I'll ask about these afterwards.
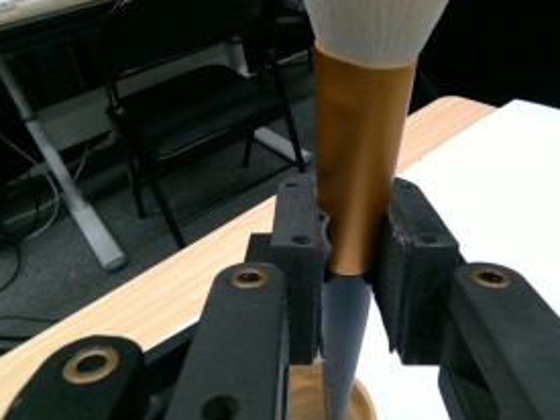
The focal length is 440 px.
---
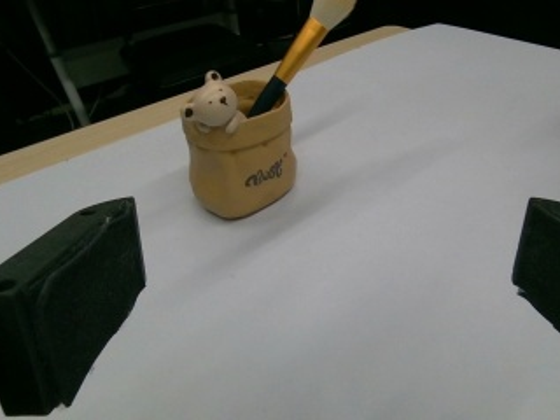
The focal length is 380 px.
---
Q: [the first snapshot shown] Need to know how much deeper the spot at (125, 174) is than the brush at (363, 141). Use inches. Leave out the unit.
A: 67.6
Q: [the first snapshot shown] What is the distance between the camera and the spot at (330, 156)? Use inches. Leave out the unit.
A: 3.4
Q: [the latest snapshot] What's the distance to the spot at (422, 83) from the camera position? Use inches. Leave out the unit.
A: 17.6
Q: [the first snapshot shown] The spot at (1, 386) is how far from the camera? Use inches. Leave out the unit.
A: 14.1
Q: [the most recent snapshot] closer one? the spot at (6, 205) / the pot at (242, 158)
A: pot at (242, 158)
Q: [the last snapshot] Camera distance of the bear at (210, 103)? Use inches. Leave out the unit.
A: 8.9
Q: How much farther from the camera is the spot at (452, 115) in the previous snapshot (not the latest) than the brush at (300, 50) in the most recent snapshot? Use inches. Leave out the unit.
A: 12.2
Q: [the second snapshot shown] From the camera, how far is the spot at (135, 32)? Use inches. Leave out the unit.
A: 61.7
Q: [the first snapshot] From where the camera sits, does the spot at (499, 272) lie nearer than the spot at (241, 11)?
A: yes
